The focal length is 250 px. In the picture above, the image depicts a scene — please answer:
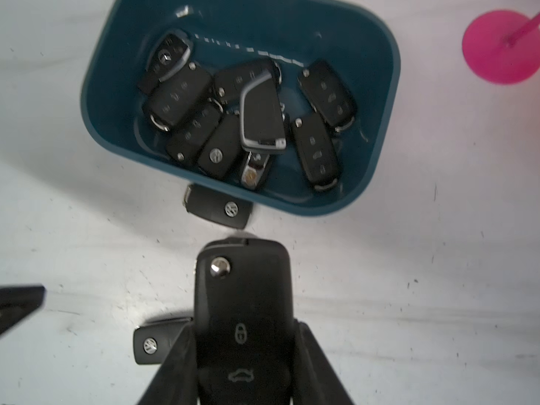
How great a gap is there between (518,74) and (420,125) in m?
0.106

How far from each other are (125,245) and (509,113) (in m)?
0.403

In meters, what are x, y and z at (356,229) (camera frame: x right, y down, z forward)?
(0.082, 0.024, 0.251)

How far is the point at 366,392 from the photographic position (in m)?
0.233

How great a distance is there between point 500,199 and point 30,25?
1.781 ft

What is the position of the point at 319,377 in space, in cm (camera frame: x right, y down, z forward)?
(1.3, 4.4, 7.0)

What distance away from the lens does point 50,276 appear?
0.235m

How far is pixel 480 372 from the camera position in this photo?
0.784 ft

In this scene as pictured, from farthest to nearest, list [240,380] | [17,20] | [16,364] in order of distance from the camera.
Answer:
[17,20], [16,364], [240,380]

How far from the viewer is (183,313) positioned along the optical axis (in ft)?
0.774

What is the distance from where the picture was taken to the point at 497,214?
0.255 meters

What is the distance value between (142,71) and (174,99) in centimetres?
6.3

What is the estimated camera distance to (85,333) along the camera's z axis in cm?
23.0

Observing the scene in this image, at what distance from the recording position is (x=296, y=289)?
0.795 feet

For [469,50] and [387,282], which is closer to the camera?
[387,282]

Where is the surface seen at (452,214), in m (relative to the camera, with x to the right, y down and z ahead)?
(0.172, 0.010, 0.254)

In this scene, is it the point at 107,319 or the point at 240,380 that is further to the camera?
the point at 107,319

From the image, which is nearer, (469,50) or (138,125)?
(138,125)

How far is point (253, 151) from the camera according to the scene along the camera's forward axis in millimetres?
227

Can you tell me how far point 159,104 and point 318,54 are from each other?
6.36 inches

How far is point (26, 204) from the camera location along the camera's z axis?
0.797 feet

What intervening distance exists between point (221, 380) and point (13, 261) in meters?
0.296

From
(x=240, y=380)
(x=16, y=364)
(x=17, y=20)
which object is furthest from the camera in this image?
(x=17, y=20)
